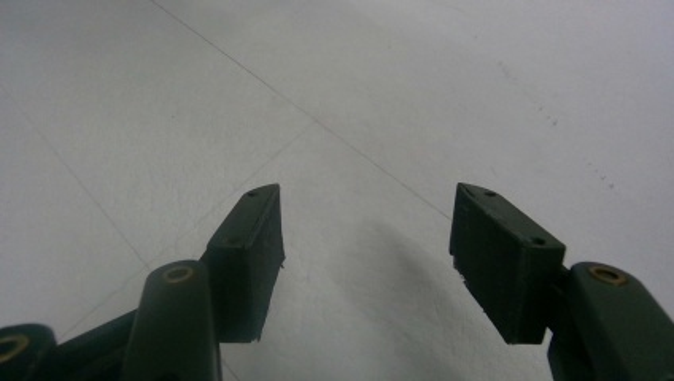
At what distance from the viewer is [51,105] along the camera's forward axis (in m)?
0.171

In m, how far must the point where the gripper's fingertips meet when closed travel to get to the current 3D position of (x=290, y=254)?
0.039

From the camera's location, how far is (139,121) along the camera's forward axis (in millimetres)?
165

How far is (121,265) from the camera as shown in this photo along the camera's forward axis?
13.3 centimetres

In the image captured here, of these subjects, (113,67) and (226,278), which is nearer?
(226,278)

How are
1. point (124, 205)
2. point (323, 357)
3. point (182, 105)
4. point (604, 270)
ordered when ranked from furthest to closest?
point (182, 105) > point (124, 205) > point (323, 357) > point (604, 270)

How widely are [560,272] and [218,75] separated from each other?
0.170 m

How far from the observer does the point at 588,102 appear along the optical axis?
0.165 m

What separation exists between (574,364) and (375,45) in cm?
16.6

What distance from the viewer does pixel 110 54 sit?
0.187 meters

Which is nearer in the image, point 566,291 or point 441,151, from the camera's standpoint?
point 566,291

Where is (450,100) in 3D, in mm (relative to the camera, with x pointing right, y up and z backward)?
(55, 43, -167)

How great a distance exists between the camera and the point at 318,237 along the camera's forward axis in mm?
137

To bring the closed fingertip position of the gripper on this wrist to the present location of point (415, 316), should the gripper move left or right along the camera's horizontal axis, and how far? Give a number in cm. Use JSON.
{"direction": "right", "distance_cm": 1.9}

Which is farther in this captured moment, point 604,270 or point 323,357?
point 323,357

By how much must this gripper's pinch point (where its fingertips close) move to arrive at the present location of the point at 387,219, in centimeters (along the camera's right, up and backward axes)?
(1.2, -0.5, -2.7)

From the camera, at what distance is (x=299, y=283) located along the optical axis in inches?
5.08

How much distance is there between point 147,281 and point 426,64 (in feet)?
0.532

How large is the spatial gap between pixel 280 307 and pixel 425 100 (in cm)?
11.4

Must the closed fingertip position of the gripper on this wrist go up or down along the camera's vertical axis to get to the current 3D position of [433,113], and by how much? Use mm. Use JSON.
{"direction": "up", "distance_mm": 43}

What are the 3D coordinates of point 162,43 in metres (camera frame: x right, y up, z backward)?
(-0.096, 0.081, -0.190)

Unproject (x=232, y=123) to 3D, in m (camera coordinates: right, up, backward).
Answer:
(-0.049, 0.032, -0.163)

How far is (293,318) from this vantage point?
123mm

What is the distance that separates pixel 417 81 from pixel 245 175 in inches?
3.76

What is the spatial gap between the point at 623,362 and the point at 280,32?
0.639ft

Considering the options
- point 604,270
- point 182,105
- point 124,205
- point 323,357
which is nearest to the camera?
point 604,270

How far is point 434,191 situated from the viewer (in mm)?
145
